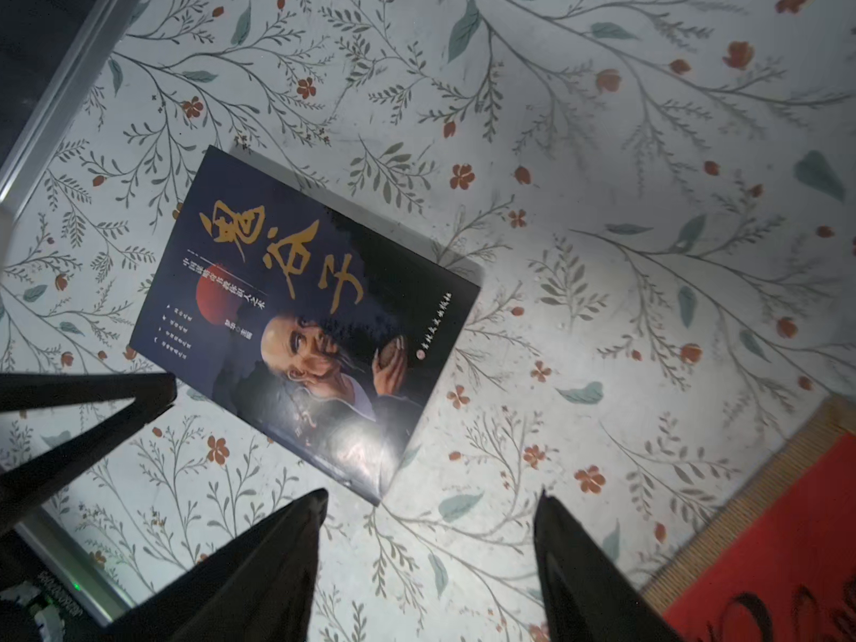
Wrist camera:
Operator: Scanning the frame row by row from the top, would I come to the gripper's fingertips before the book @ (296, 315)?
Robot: no
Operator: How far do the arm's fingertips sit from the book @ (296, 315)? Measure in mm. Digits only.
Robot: 180
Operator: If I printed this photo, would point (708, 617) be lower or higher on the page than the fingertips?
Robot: lower
